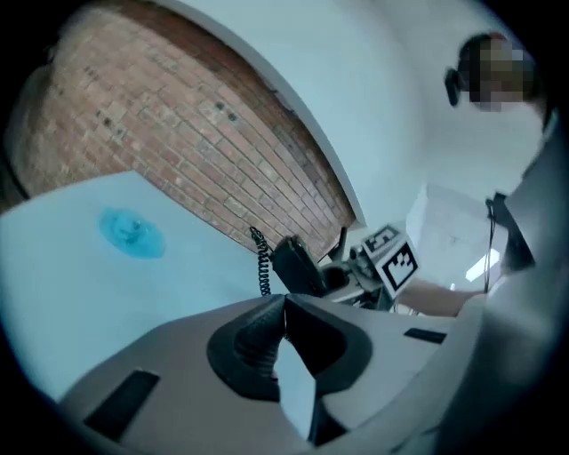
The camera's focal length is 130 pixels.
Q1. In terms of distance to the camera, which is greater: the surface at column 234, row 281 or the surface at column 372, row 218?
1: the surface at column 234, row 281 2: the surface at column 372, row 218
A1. 2: the surface at column 372, row 218

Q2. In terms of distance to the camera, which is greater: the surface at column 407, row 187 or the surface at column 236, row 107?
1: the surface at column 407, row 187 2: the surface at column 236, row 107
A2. 1: the surface at column 407, row 187

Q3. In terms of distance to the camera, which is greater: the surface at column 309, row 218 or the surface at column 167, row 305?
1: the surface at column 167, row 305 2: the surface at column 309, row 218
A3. 2: the surface at column 309, row 218

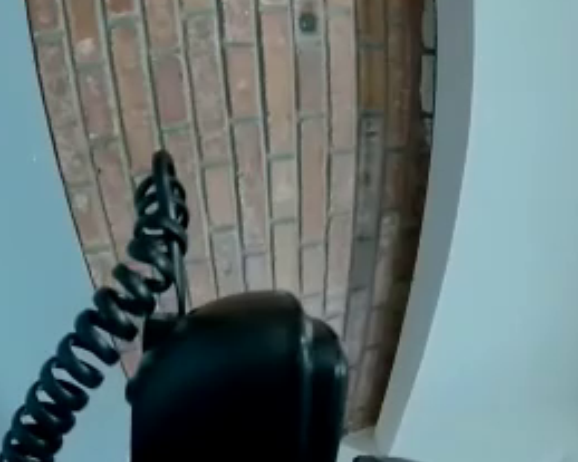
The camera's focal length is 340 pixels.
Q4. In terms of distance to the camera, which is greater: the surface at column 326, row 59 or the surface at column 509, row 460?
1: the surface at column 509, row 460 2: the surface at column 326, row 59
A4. 1: the surface at column 509, row 460

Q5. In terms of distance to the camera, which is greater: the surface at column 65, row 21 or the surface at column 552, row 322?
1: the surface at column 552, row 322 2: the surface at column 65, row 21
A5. 1: the surface at column 552, row 322

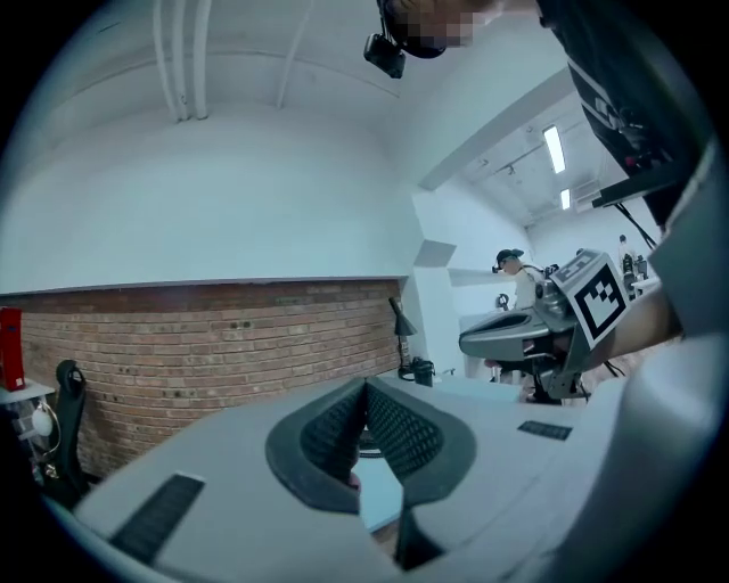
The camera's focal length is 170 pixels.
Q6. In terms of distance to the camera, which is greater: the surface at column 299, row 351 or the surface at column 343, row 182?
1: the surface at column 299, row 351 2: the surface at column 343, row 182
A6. 2: the surface at column 343, row 182

